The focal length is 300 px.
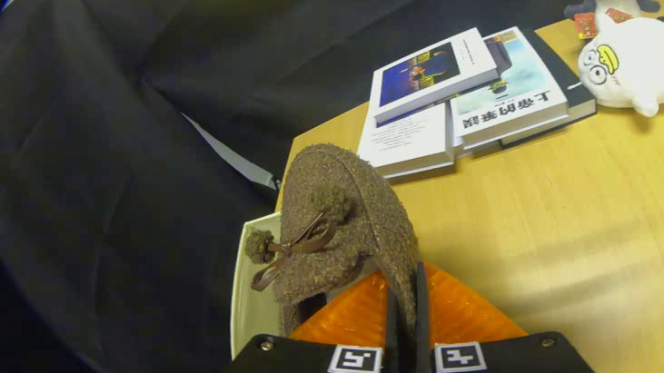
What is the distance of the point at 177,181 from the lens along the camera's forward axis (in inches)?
34.86

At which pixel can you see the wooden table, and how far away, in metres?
[637,220], 0.206 metres

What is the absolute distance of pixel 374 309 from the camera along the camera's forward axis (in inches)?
4.31

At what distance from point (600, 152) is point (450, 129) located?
23.0 centimetres

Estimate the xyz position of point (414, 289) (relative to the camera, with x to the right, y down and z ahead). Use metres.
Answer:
(0.033, 0.053, 0.121)

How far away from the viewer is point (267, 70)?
0.763 m

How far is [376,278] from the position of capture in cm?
13.2

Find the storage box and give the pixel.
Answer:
[246, 295]

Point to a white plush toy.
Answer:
(640, 68)

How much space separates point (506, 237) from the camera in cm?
32.8

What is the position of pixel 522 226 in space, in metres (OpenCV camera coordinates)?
(0.234, 0.066, 0.318)

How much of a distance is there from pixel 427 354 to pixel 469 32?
586mm

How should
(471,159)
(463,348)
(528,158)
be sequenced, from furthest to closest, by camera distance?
(471,159)
(528,158)
(463,348)

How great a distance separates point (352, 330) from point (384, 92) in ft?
1.624

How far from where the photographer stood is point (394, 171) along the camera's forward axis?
0.464 m

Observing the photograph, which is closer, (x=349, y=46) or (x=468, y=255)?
(x=468, y=255)

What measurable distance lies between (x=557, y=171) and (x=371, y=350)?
380 millimetres

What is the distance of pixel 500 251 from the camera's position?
0.323 m

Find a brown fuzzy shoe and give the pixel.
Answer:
(350,220)

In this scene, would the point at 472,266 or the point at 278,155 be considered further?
the point at 278,155

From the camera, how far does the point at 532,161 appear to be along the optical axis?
1.136 ft
